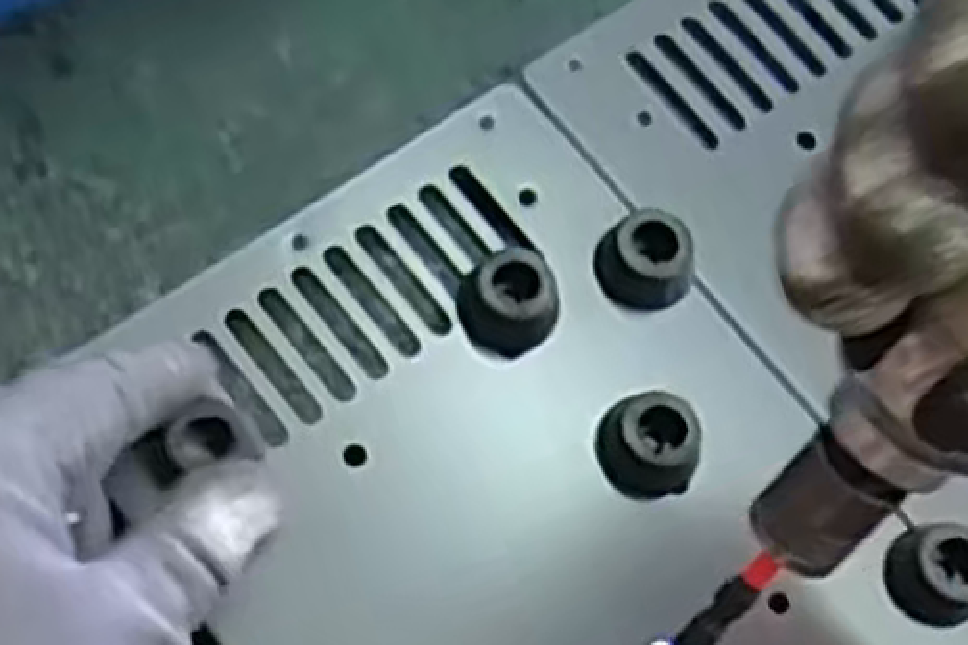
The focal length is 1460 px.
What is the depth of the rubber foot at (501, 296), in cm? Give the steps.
Edges: (512, 247), (512, 358)
Physical span ≈ 2.7 cm
Span in the image = 358 - 247 = 111 px
Distance from the camera = focal length * physical span / span in the image = 1460 * 2.7 / 111 = 35.5 cm
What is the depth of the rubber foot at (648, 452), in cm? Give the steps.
Edges: (648, 391), (648, 500)
Physical span ≈ 2.6 cm
Span in the image = 500 - 391 = 109 px
Distance from the camera = focal length * physical span / span in the image = 1460 * 2.6 / 109 = 34.8 cm
